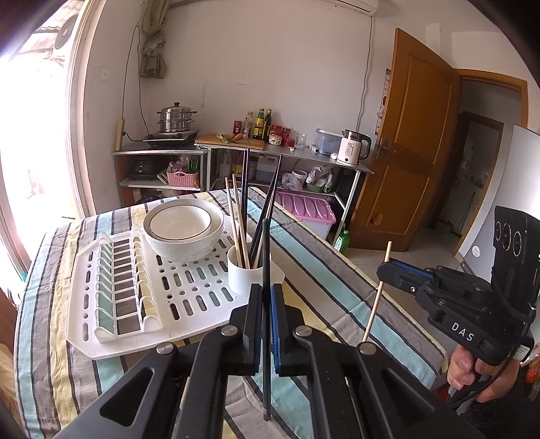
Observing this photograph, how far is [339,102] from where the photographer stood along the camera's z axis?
54.14 inches

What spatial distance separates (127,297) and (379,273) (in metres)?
0.359

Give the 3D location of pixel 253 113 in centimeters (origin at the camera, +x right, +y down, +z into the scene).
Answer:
(-10.8, -98.2, 144.6)

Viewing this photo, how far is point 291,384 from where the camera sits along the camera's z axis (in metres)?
0.223

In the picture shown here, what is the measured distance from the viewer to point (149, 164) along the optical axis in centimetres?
129.6

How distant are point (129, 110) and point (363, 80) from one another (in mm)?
1888

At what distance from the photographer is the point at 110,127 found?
0.955 metres

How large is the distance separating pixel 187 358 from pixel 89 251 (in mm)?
453

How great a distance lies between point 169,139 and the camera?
1.125m

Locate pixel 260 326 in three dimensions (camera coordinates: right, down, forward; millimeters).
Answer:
(-3, 39, 85)

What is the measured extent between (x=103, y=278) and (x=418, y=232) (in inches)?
120.40

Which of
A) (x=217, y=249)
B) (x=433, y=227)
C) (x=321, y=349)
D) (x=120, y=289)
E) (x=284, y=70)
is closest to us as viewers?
(x=321, y=349)

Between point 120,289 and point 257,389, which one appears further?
point 120,289

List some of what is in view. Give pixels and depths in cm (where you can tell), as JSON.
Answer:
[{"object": "black chopstick", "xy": [267, 257]}, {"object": "striped tablecloth", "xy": [338, 287], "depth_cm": 38.6}, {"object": "white drying rack", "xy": [135, 304], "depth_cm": 27.1}, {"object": "white utensil cup", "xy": [245, 274], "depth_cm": 29.8}]

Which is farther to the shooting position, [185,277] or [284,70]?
[284,70]

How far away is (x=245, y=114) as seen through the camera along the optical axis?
1448 mm

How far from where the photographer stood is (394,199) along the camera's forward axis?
1485 mm

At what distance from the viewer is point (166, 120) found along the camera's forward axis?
1.157 m
